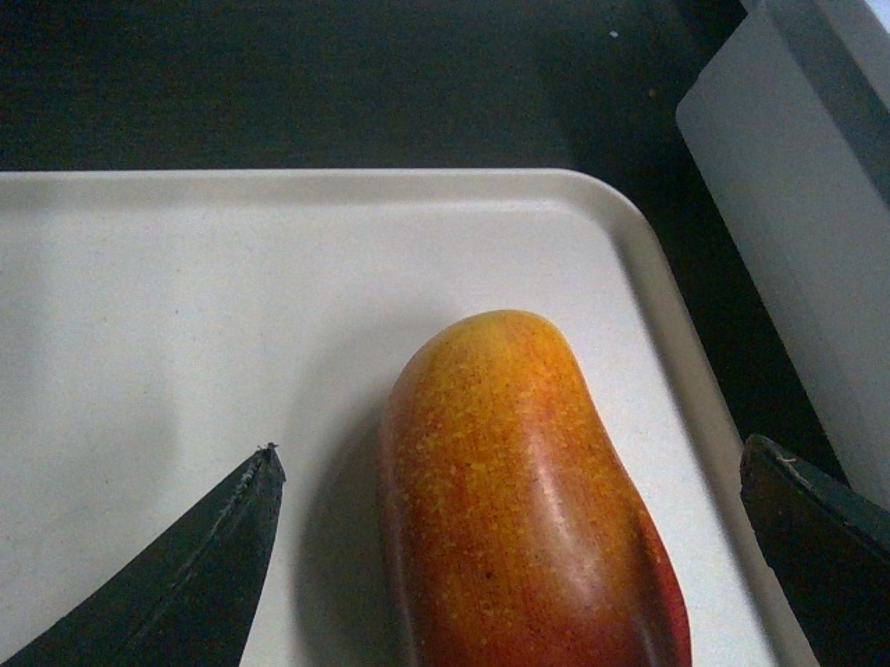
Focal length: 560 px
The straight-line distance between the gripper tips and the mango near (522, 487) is 4 mm.
